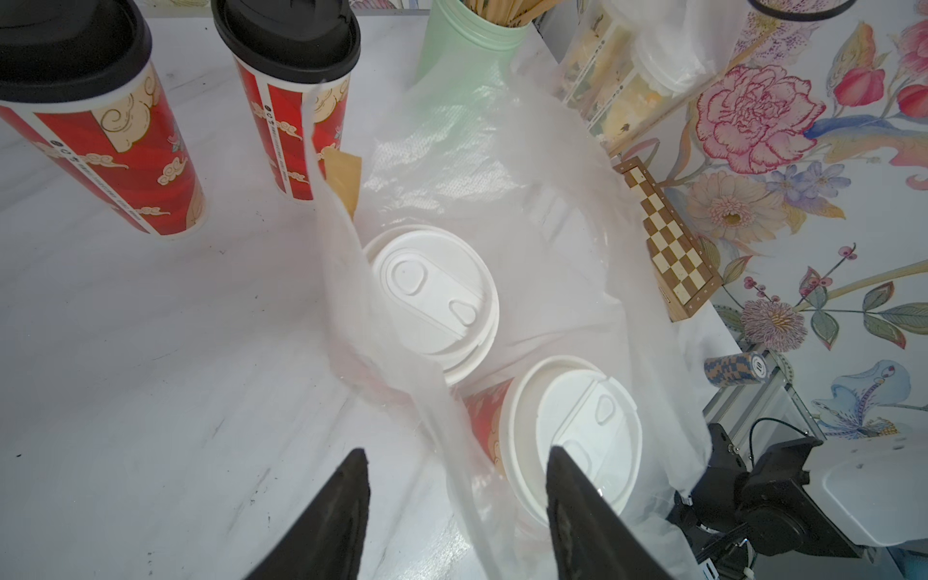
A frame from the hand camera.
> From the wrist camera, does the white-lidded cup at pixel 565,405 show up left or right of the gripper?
Right
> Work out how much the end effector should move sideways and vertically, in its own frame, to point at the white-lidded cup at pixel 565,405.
6.1 cm right and 5.6 cm down
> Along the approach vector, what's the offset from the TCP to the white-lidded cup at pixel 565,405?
7.5 cm
